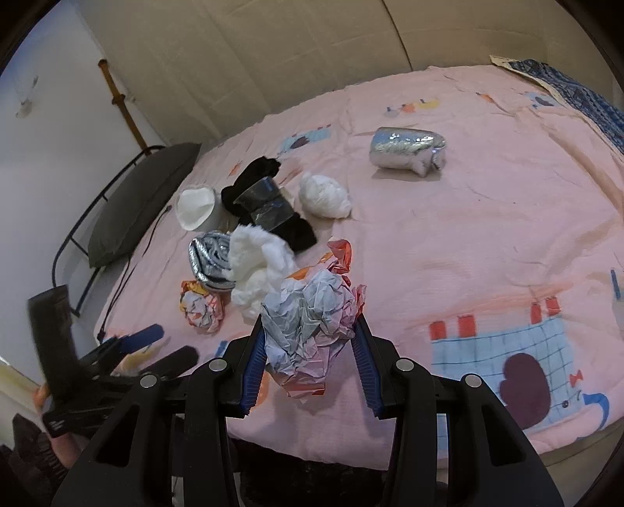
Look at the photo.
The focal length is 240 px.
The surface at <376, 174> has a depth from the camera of 27.2 centimetres.
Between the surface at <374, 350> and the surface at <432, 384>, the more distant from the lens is the surface at <374, 350>.
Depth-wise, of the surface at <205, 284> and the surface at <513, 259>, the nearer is the surface at <513, 259>.
